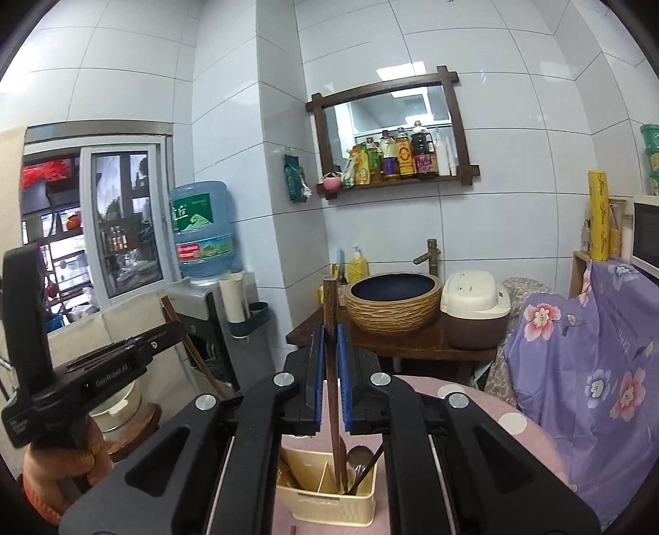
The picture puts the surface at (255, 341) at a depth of 41.6 inches.
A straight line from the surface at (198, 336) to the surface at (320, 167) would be 39.2 inches long.
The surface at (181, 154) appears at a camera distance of 40.6 inches.
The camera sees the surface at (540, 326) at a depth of 21.6 inches.
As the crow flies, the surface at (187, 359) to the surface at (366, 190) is 47.2 inches.
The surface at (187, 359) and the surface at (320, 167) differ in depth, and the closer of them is the surface at (187, 359).
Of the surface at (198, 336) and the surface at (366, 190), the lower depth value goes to the surface at (198, 336).
